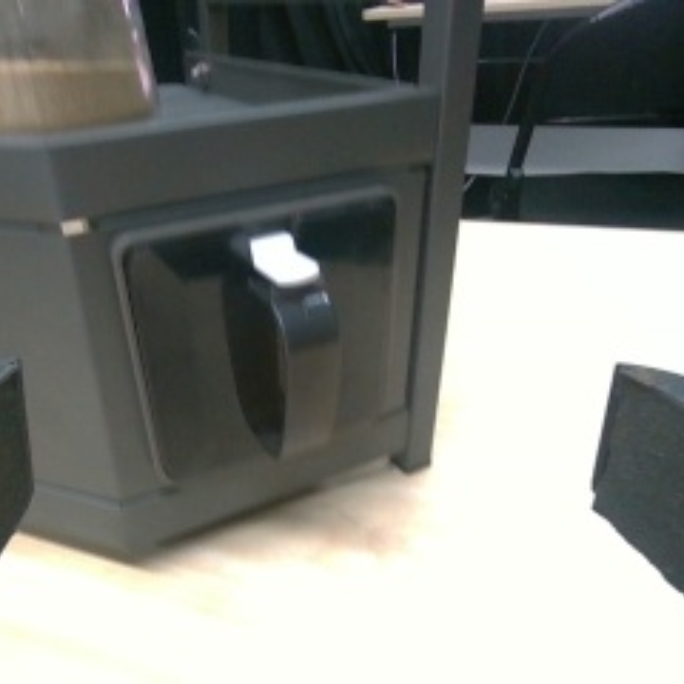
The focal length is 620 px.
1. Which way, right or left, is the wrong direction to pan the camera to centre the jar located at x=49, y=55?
right
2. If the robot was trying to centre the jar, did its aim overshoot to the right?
yes
